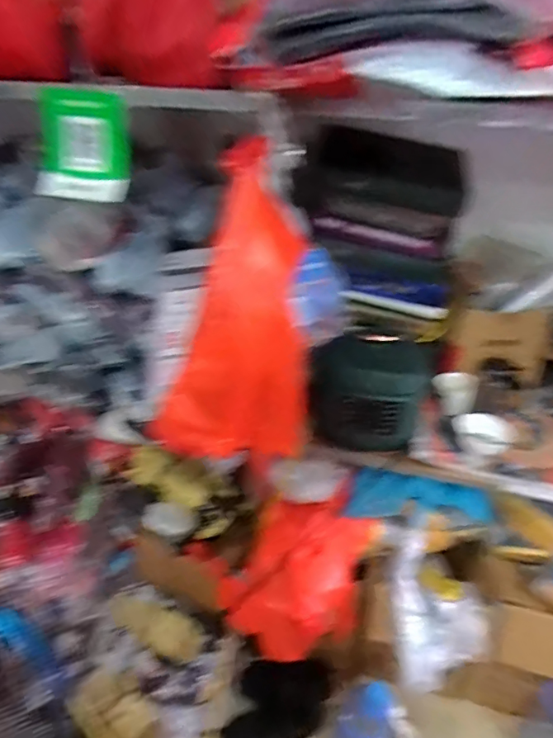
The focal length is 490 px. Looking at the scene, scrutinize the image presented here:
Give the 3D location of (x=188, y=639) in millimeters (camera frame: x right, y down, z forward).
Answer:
(-215, 662, 1189)

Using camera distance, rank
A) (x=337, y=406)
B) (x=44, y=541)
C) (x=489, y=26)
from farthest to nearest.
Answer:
1. (x=44, y=541)
2. (x=337, y=406)
3. (x=489, y=26)

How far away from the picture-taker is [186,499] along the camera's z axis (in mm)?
1322

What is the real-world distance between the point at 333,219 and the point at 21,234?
0.684m

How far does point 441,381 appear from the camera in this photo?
116.1 cm

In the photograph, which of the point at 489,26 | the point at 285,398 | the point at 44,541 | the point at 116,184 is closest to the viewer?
the point at 489,26

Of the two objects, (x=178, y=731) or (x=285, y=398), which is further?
(x=178, y=731)

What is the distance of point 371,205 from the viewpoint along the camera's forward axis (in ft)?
3.665

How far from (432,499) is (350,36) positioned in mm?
886

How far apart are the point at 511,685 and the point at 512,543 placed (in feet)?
1.354

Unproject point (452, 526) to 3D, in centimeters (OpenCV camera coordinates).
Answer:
(40.9, 36.5, 112.6)

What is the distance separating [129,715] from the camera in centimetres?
107.1

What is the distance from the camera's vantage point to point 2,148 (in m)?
1.252

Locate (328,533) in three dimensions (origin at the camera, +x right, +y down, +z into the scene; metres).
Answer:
(0.118, 0.372, 1.095)

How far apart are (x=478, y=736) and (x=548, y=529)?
57.5cm

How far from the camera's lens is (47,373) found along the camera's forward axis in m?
1.140

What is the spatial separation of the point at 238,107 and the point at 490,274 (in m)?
0.697

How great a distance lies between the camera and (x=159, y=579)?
127.3cm

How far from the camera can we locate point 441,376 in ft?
3.829

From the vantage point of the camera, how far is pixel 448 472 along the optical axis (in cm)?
100.9

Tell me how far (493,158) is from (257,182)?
26.25 inches

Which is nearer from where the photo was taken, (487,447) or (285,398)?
(285,398)

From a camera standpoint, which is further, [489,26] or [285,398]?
[285,398]
